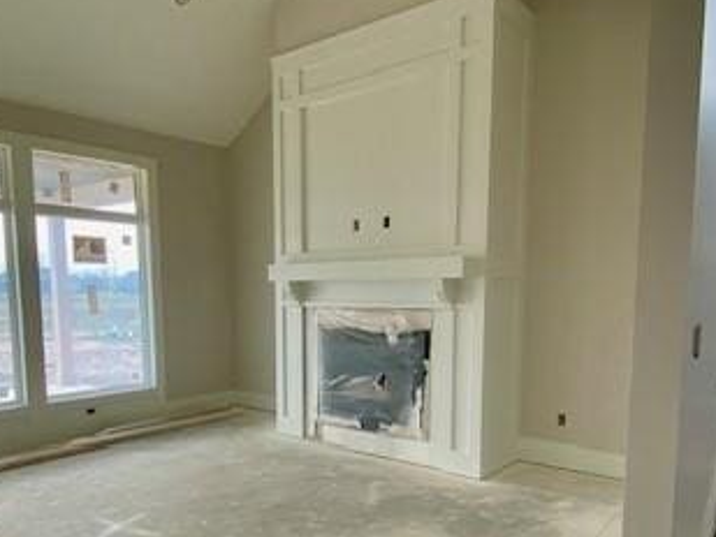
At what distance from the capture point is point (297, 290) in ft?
16.2

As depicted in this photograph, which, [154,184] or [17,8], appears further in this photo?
[154,184]

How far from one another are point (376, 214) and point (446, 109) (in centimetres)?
84

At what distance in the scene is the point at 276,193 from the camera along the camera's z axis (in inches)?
200

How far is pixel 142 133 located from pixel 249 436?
288 centimetres

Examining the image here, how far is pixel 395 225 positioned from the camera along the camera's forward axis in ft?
14.5

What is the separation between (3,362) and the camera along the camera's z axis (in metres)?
4.51

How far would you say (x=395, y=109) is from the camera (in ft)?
14.6

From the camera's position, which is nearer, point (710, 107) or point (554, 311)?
point (710, 107)

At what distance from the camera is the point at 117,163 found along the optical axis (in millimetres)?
5390

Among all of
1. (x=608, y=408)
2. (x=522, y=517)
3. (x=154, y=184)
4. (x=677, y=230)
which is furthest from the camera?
(x=154, y=184)

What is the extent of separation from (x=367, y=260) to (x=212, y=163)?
254cm

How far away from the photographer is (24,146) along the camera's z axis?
185 inches

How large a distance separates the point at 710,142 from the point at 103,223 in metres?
4.83

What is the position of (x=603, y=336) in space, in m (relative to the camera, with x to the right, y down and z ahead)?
(1.59, 0.48, 4.08)

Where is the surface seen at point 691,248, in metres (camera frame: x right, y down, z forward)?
(0.77, -0.03, 1.49)

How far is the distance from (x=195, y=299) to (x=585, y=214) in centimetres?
365

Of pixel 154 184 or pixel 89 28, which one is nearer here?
pixel 89 28

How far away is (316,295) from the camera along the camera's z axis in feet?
15.9

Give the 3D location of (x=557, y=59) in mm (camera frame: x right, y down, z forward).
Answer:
(1278, -1327, 4331)

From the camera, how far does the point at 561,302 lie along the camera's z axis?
14.0 ft

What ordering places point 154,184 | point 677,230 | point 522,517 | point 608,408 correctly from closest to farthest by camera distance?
point 677,230
point 522,517
point 608,408
point 154,184

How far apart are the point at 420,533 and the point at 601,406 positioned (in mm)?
1701
